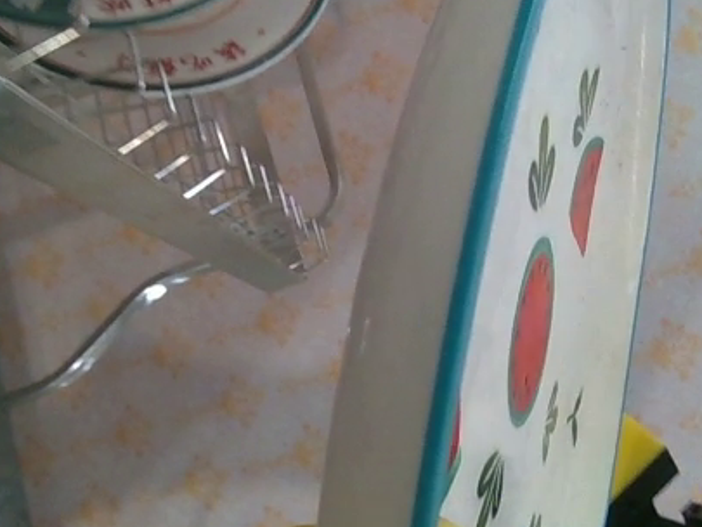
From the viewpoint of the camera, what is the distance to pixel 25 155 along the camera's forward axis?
0.786 ft

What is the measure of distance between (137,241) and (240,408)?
21.9cm

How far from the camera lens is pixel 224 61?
1.020 feet

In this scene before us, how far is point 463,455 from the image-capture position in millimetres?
117

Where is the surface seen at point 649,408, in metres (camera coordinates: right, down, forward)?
(0.282, 0.137, 0.634)

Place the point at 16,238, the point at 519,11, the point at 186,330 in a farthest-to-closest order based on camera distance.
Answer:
the point at 16,238
the point at 186,330
the point at 519,11

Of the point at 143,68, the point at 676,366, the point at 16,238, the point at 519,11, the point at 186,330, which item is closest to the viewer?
the point at 519,11

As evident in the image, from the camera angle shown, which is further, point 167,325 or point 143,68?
point 167,325

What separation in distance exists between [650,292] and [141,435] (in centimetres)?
54.4

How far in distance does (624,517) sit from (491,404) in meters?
0.21

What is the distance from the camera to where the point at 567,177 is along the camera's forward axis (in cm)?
15.7

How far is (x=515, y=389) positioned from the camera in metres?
0.14

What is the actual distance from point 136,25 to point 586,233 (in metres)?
0.17

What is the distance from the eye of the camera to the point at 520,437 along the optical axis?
0.15 meters

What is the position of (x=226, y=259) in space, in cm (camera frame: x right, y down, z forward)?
(-7.6, -0.2, 41.6)

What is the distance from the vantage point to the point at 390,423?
0.06m

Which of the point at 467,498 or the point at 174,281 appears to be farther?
the point at 174,281

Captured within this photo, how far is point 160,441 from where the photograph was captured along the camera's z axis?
0.72 meters

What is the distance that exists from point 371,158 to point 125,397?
37.1cm

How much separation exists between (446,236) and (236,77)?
0.27 m

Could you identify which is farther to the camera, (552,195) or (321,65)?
(321,65)

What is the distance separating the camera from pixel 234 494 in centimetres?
70.2

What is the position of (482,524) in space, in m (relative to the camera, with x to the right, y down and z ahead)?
(0.026, 0.051, 0.131)
